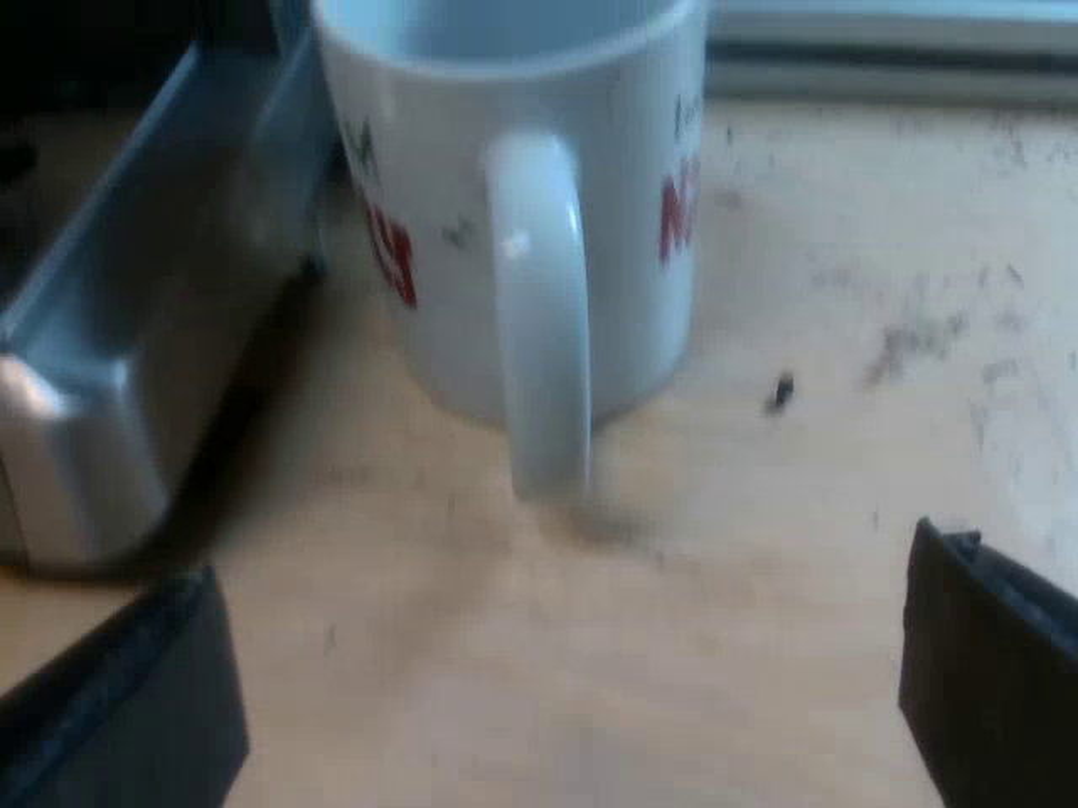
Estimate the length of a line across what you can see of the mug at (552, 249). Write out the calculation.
Real size ≈ 7.3 cm
Edge pixels: (374, 249), (691, 249)
Size in the image = 691 − 374 = 317 px
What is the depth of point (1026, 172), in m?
0.318
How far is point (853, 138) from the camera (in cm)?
33.5
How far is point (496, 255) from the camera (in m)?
0.179
